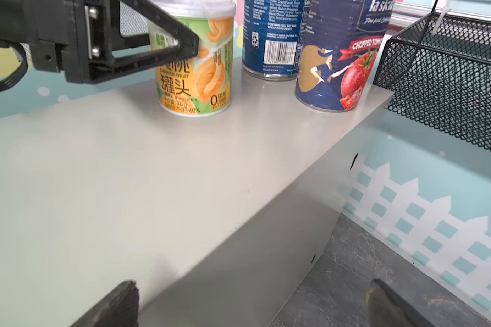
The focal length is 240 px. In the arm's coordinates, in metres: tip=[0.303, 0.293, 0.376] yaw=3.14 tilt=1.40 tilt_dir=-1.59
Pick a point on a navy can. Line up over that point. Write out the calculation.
Navy can: at (353, 1)
Spot straight below the gripper: (246, 316)
Offset right in the picture ≈ 0.079 m
Offset up in the picture ≈ 0.184 m
Picture right, in the arm's axes = (cos(yaw), sin(yaw)) = (cos(3.14), sin(3.14)) = (-1.000, 0.002)
Picture up, in the arm's axes = (-sin(yaw), cos(yaw)) = (-0.002, -1.000)
Move = offset right · picture right + offset up · picture up = 0.079 · (-1.000, 0.002) + 0.184 · (-0.002, -1.000) = (-0.079, -0.184) m
New position = tip + move = (0.303, 0.293) + (-0.079, -0.184) = (0.224, 0.109) m
Length of the move = √((-0.079)² + (-0.184)²) = 0.200 m
Already lined up (within 0.02 m)? 0.200 ≥ 0.02, so no
